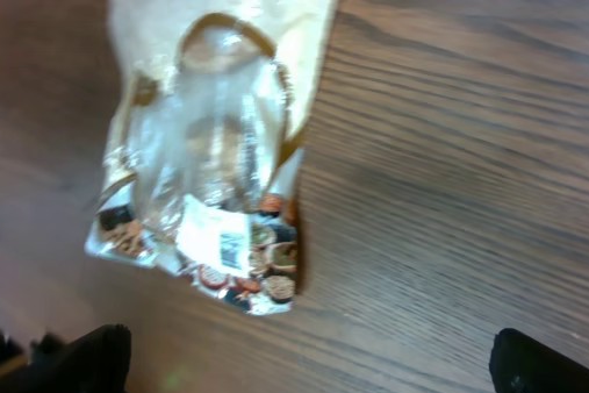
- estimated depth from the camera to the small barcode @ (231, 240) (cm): 20.8
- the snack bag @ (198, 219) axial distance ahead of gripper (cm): 12.2
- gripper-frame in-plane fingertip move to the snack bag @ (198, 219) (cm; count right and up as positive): -6.6, -2.5
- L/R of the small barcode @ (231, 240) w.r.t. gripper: left
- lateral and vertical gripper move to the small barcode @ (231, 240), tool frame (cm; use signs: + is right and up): -4.5, -3.2
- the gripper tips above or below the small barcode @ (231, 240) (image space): below
